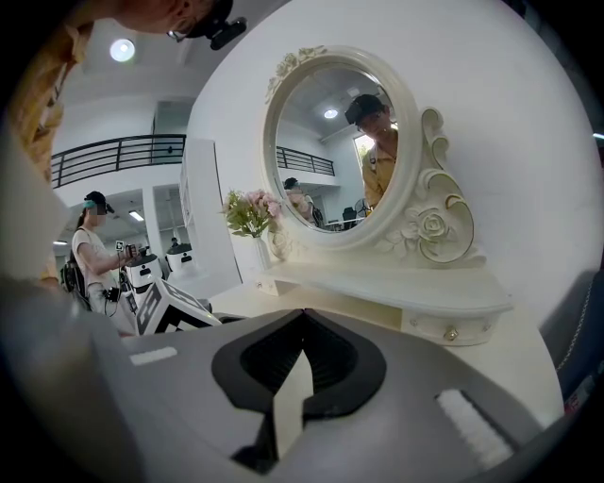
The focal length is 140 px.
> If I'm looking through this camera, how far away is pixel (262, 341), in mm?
Looking through the camera, pixel (262, 341) is about 65 mm away.
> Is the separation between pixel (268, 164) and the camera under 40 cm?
no
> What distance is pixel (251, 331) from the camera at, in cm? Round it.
The estimated depth of pixel (251, 331) from the camera is 7 cm.
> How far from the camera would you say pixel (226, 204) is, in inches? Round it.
The depth of pixel (226, 204) is 19 in.
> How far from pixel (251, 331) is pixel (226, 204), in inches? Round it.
Straight-line distance, pixel (226, 204) to pixel (251, 331): 21 in.
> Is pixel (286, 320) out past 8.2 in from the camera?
no
